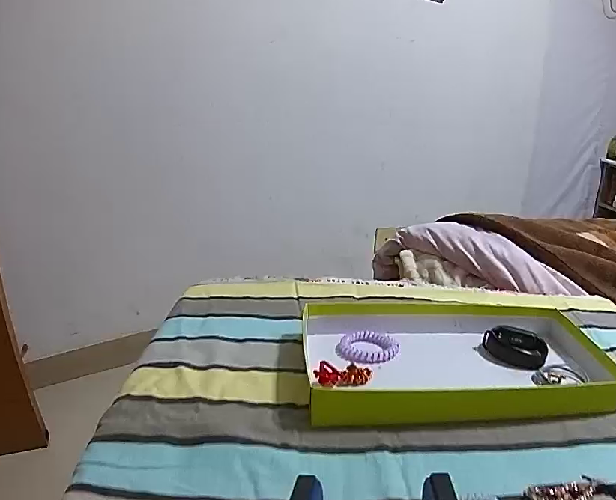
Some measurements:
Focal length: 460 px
Between the spot at (20,499) and the spot at (314,19), which is at greater depth? Reply in plain English.
Of the spot at (20,499) and the spot at (314,19), the camera is farther from the spot at (314,19).
I need to know which is nearer the camera, the spot at (197,367) or the spot at (174,276). Reply in plain English.
Weighing the spot at (197,367) against the spot at (174,276) for camera distance, the nearer is the spot at (197,367).
depth of the spot at (204,390)
(in metres) Reply in plain English.
In camera coordinates, the spot at (204,390) has a depth of 0.357 meters.
What's the camera depth reading for the spot at (290,157) in metres? Reply in plain English.
From the lens, the spot at (290,157) is about 1.449 meters away.
Length of the straight line joining the spot at (20,499) and the spot at (204,390) in metres? Reply in plain English.
The estimated distance from the spot at (204,390) to the spot at (20,499) is 0.830 meters.
